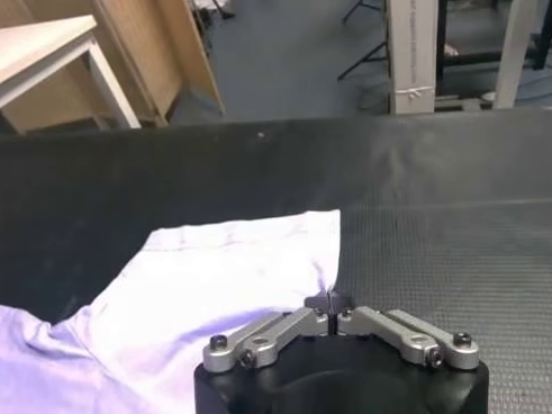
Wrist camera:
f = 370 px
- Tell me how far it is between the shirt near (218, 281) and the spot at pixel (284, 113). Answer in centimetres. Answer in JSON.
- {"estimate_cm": 191.8}
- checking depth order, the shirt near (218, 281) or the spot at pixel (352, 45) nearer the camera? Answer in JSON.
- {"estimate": "shirt near (218, 281)"}
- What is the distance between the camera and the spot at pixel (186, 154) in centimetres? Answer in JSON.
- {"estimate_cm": 39.0}
